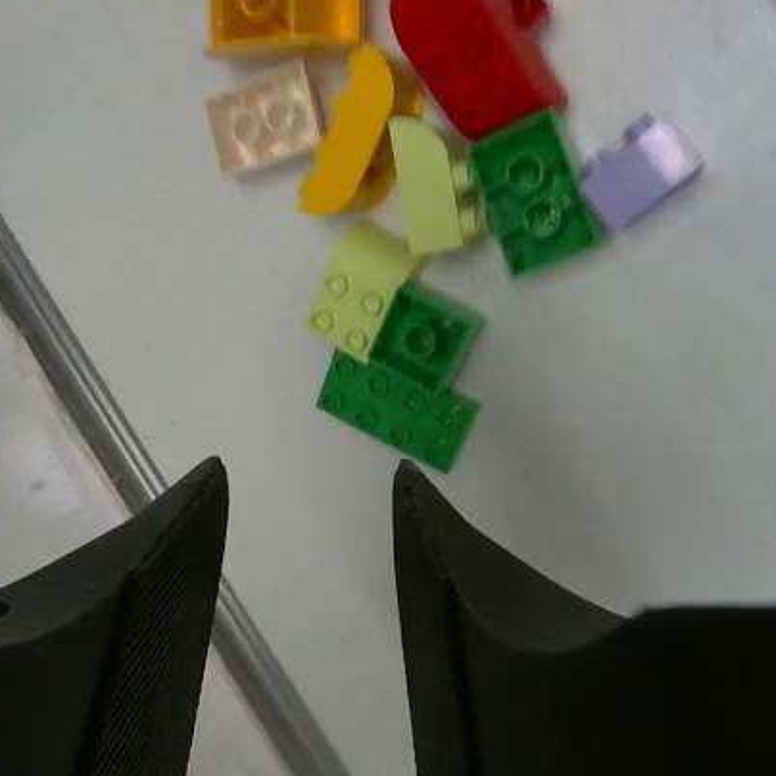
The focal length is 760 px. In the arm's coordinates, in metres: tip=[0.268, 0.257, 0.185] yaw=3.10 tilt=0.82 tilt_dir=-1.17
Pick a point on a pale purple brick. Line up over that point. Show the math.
Pale purple brick: pixel (642, 173)
Spot straight below the gripper: (500, 376)
Offset right in the image ≈ 0.050 m
Offset up in the image ≈ 0.071 m
Image right, in the arm's axes = (cos(yaw), sin(yaw)) = (cos(3.10), sin(3.10)) = (-0.999, 0.042)
Image up, in the arm's axes = (-sin(yaw), cos(yaw)) = (-0.042, -0.999)
Move = offset right × image right + offset up × image up = 0.050 × (-0.999, 0.042) + 0.071 × (-0.042, -0.999) = (-0.053, -0.069) m
Target = tip + move = (0.268, 0.257) + (-0.053, -0.069) = (0.215, 0.188) m
Length of the move = √((-0.053)² + (-0.069)²) = 0.087 m
Already lined up (within 0.02 m)? 0.087 ≥ 0.02, so no
